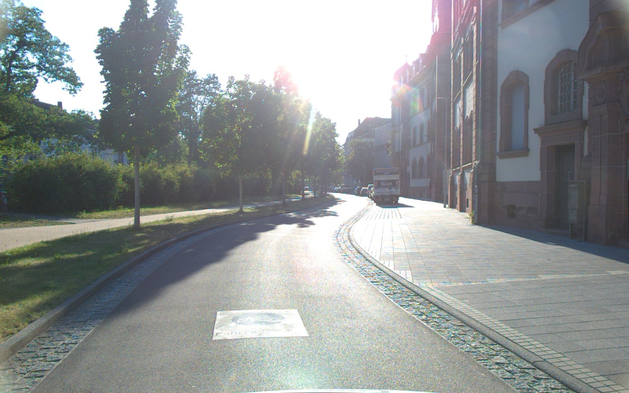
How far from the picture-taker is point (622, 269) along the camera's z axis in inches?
354

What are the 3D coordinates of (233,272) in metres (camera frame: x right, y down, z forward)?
(-1.51, 1.32, 9.22)

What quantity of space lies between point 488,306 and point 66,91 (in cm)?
5522

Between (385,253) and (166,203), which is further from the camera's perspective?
(166,203)

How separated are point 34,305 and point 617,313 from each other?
23.4ft

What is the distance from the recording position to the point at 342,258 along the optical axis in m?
11.1

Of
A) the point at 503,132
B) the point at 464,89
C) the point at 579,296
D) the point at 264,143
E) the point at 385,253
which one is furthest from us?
the point at 464,89

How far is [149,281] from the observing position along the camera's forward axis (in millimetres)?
8493

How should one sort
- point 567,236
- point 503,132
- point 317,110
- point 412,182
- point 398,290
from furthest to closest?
point 412,182 > point 317,110 > point 503,132 > point 567,236 > point 398,290

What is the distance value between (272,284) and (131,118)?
9.42 metres

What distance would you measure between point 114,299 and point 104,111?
9.98 m

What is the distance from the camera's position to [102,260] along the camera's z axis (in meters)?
10.0

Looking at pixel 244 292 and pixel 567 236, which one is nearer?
pixel 244 292

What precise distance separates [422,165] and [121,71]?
5727 centimetres

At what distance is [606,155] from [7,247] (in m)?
13.8

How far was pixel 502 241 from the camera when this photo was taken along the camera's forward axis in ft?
44.3

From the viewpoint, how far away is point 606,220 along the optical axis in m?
12.5

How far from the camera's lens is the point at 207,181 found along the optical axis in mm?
39244

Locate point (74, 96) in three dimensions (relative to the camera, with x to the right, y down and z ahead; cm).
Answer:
(-2592, -982, 5600)

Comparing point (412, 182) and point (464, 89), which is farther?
point (412, 182)

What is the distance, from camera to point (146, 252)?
11568 mm

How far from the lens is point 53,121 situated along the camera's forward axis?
56.7 m

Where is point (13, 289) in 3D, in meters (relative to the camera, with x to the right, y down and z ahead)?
(-4.30, 1.28, 7.42)
